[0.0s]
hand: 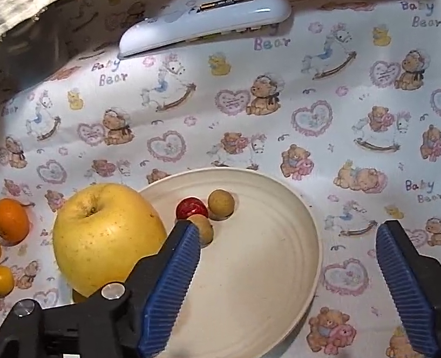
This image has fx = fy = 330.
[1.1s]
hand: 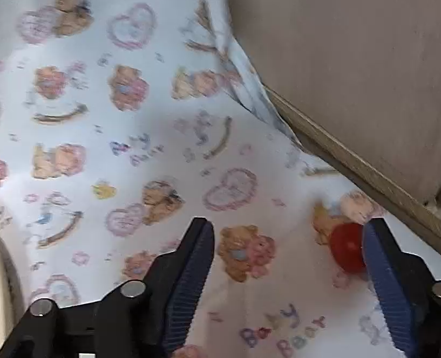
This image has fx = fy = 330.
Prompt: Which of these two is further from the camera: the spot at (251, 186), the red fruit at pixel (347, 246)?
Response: That's the spot at (251, 186).

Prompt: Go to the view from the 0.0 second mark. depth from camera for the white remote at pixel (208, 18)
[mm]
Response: 221 millimeters, roughly.

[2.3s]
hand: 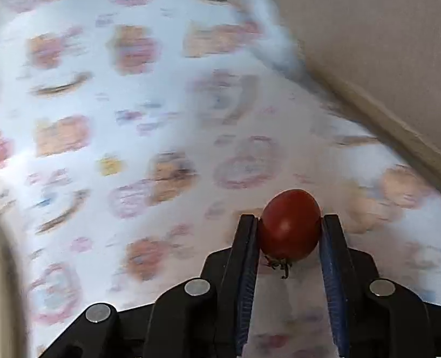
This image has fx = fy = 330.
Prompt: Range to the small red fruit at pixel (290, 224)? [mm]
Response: 120 millimeters or so.

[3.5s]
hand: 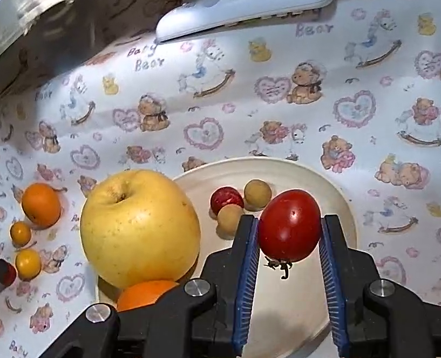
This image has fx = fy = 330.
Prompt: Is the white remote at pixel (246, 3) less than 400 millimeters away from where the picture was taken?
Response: yes

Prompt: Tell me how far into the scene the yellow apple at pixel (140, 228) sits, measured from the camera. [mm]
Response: 194 millimeters.

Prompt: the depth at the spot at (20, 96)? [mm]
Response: The depth is 313 millimeters.

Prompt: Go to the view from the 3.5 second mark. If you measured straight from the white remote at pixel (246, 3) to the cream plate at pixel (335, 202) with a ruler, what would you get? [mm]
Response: ~158 millimeters

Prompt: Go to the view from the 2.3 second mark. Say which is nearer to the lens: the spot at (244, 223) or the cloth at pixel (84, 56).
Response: The spot at (244, 223) is nearer the lens.

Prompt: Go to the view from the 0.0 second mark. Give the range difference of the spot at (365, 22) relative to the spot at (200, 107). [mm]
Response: Just about -53 millimeters.

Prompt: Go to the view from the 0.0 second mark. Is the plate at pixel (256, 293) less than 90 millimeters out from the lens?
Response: no

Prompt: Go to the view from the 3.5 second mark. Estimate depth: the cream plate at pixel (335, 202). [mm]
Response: 231 millimeters, roughly.

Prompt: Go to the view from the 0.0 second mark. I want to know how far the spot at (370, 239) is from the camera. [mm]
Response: 240 millimeters.

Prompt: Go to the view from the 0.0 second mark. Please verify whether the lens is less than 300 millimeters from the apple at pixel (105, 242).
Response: yes

